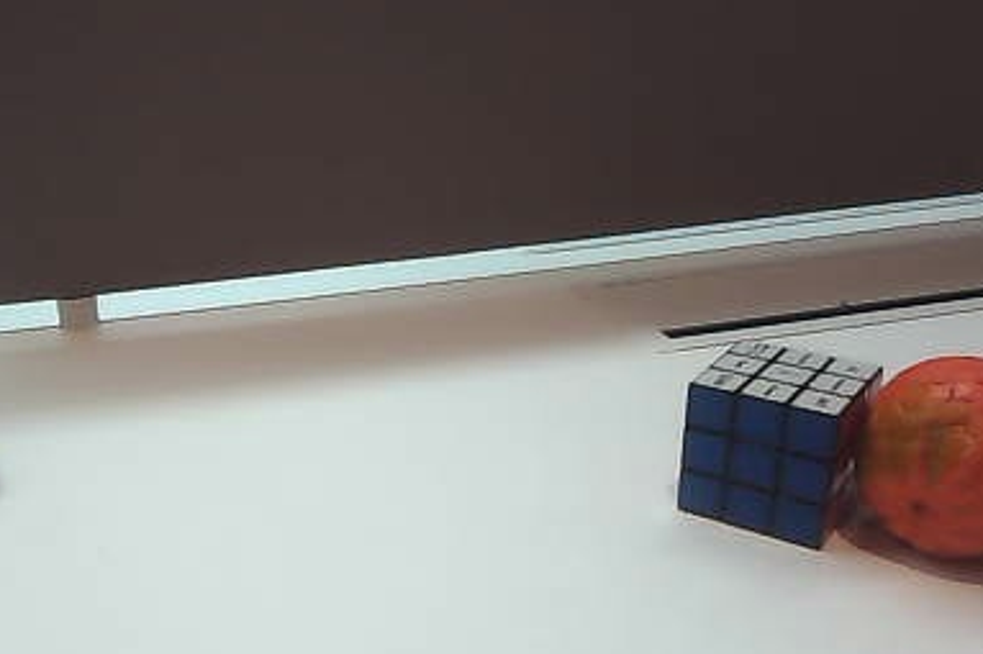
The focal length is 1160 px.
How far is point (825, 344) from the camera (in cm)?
63.8
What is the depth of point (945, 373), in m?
0.425
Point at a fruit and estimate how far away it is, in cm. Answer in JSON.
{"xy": [966, 452], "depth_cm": 40.7}
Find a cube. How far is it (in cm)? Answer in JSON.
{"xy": [773, 414], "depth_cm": 44.1}
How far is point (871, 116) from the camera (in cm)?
76.7
